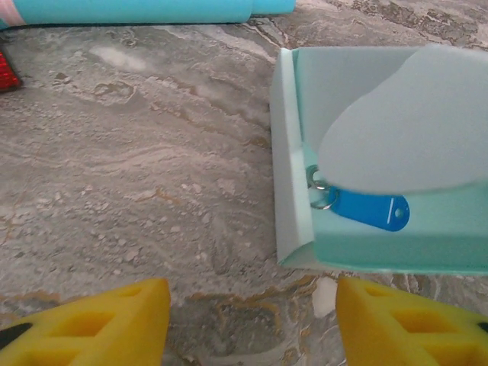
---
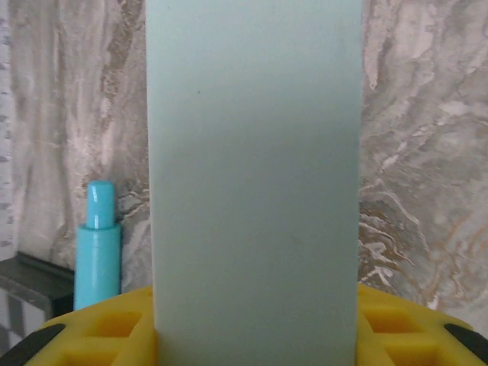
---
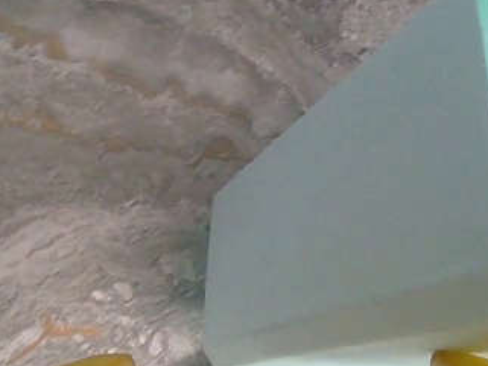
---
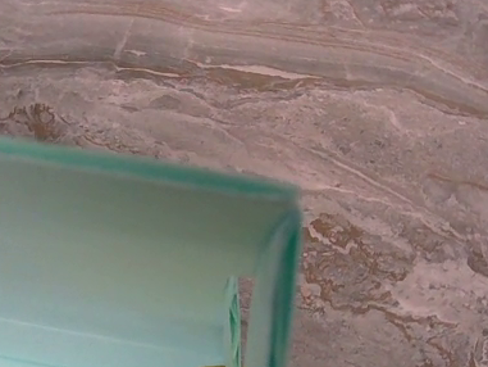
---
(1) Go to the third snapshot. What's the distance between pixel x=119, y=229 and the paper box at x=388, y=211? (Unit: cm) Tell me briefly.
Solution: It comes to 8.5 cm.
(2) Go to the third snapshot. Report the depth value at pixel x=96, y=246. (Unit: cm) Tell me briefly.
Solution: Depth: 15.2 cm.
